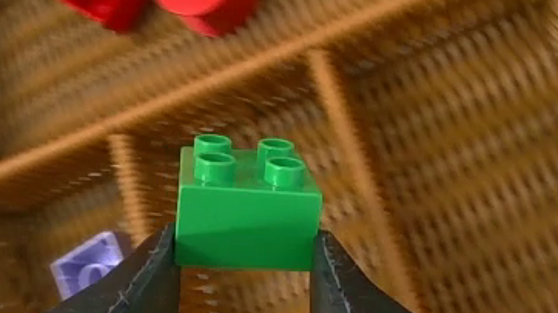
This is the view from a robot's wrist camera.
If x were measured leftward from the right edge, which of the wicker tray located at (458,45) and the image centre would have the higher x, the centre or the object? The centre
To remove the part of the wicker tray located at (458,45) from the shot by discarding one half, left or right, which half goes? Right
